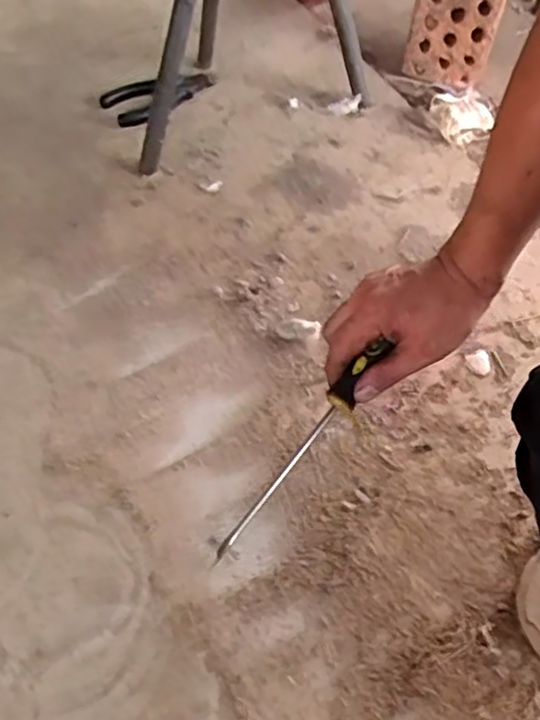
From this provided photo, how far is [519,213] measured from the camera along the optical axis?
0.47m

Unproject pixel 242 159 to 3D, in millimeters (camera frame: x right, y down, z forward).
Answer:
(-31, -238, 834)

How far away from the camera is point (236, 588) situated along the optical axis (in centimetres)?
52.1

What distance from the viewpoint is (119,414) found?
2.030 ft

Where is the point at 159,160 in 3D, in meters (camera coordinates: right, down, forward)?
(-0.127, -0.231, 0.819)

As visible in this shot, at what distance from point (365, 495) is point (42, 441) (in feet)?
0.93

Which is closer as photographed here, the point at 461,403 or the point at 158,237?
the point at 461,403

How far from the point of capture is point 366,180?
0.82 m

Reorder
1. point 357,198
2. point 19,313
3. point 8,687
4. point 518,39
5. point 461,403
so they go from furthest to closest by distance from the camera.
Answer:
point 518,39, point 357,198, point 19,313, point 461,403, point 8,687

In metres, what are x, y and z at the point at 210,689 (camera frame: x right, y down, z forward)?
(-0.042, 0.237, 0.478)

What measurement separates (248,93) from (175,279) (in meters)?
0.33

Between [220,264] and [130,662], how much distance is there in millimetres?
409

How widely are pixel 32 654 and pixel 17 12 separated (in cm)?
91.5

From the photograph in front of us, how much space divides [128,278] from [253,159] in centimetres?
23.1

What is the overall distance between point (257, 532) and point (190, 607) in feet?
0.26

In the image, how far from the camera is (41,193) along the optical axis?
2.622 ft

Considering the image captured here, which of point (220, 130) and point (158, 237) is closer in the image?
point (158, 237)

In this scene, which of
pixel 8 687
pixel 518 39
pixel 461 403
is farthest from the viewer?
pixel 518 39

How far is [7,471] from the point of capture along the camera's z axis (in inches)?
22.99

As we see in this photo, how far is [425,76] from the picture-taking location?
3.067ft

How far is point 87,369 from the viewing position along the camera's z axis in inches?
25.66

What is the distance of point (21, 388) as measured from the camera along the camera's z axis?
635 millimetres

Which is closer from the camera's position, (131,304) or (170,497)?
(170,497)
